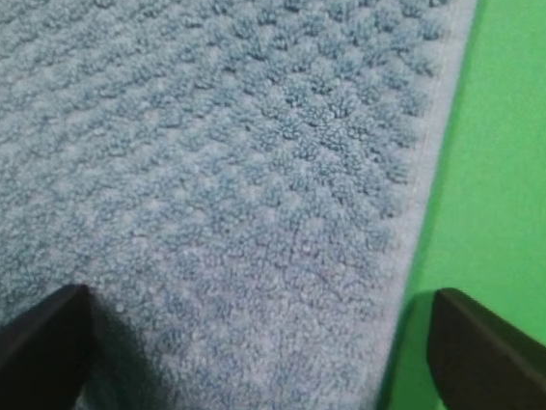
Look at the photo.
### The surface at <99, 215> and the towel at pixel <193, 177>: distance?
Close to 0.9 inches.

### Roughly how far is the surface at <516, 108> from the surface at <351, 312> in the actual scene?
Roughly 2.4 inches in a straight line.

